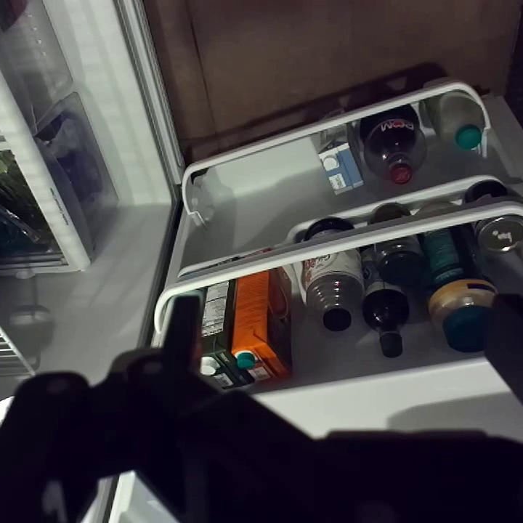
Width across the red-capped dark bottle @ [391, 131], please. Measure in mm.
My estimate is 112 mm.
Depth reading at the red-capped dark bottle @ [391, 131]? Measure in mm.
The red-capped dark bottle @ [391, 131] sits about 966 mm away.
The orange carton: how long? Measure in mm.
That's around 168 mm.
